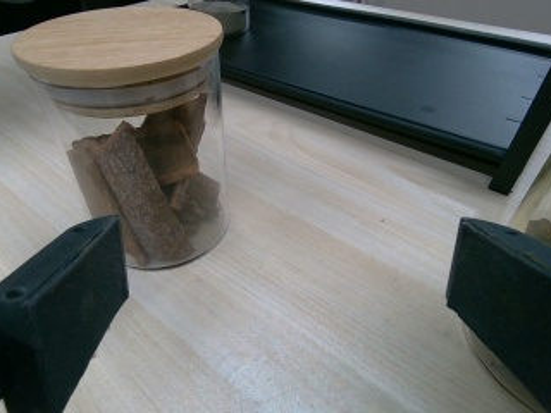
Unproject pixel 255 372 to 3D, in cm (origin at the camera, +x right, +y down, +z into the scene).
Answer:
(-0.7, 5.6, 12.6)

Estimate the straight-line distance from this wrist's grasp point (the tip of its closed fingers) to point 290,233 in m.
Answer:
0.063

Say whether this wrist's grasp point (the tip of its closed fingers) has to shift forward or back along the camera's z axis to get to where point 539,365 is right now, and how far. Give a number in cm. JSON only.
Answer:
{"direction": "back", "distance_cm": 3.9}

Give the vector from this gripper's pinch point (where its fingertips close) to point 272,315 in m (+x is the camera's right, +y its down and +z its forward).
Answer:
(-0.002, 0.035, 0.029)

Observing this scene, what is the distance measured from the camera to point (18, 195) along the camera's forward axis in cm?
19.0

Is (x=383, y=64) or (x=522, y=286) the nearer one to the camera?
(x=522, y=286)

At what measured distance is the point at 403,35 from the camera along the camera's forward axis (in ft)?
1.183

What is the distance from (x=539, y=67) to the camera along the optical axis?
30.4 cm

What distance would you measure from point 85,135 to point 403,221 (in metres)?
0.144

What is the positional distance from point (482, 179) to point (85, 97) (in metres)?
0.200

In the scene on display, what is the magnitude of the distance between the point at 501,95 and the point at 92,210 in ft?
0.886

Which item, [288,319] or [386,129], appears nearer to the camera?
[288,319]

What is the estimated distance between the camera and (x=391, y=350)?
134 mm

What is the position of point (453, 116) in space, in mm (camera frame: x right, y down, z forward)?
(112, -57, 244)

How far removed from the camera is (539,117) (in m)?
0.174

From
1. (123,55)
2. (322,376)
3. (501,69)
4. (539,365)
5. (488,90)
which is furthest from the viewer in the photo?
(501,69)

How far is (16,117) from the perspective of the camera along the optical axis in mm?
254

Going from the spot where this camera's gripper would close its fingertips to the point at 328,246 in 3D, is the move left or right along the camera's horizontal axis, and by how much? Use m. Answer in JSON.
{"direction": "right", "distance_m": 0.022}

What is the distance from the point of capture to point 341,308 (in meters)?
0.146

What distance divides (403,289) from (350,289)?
21 millimetres

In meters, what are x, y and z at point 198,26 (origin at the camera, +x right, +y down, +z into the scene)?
(-0.026, -0.062, 0.126)

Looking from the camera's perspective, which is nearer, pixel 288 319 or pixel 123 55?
pixel 123 55

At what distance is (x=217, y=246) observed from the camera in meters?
0.168

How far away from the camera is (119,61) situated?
10.2 centimetres

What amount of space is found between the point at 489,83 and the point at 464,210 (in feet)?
0.473

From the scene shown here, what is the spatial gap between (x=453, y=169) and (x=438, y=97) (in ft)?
0.238

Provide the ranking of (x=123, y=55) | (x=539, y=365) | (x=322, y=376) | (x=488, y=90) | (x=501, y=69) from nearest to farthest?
(x=539, y=365) → (x=123, y=55) → (x=322, y=376) → (x=488, y=90) → (x=501, y=69)
